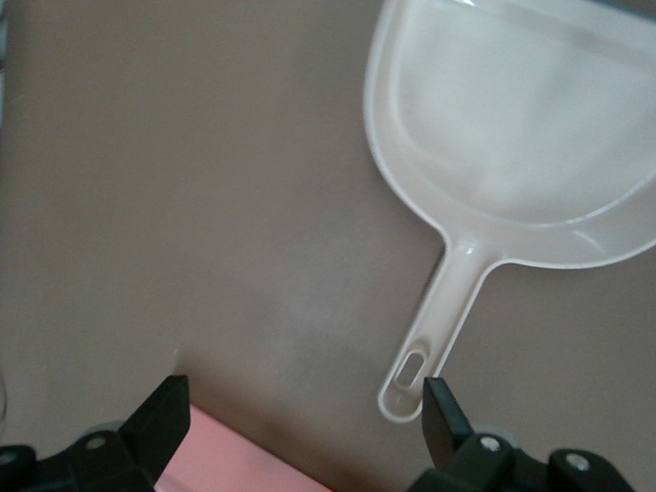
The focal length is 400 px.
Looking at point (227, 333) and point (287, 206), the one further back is point (227, 333).
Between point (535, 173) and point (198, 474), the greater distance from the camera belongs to point (198, 474).
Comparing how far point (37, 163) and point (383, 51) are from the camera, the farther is point (37, 163).
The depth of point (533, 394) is 34.3 cm.
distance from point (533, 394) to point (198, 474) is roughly 37.6 cm
